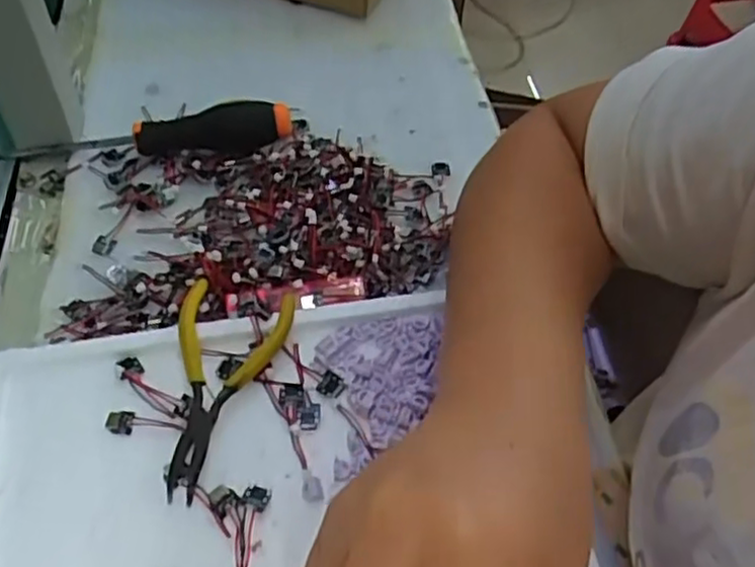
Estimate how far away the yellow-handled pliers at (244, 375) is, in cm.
35.8
